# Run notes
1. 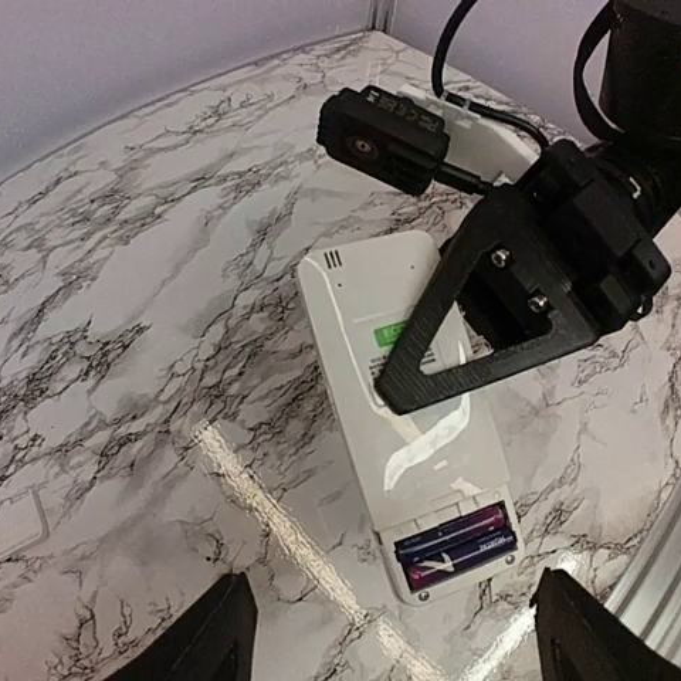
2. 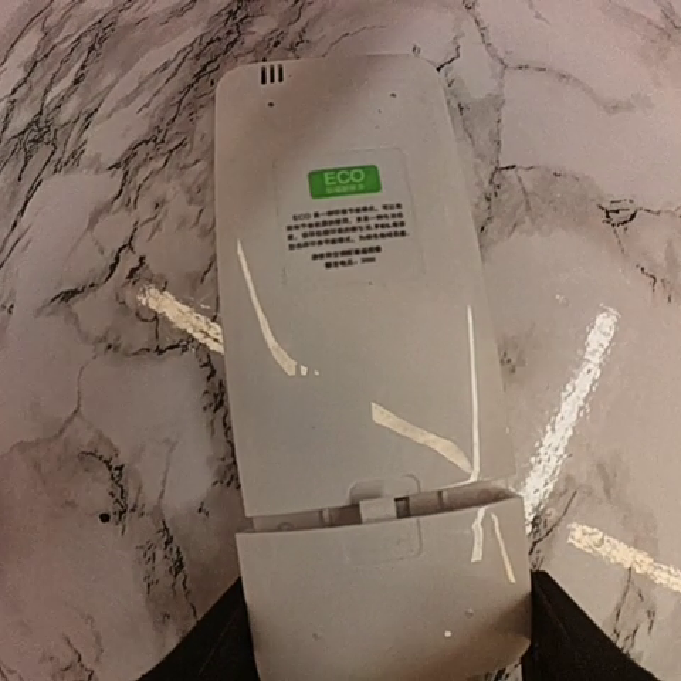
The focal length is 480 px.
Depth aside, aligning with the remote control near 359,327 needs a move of 0.7 centimeters to the left and 5.3 centimeters up.
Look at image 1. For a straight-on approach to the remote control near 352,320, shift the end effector 1.4 centimeters to the left and 2.8 centimeters up.
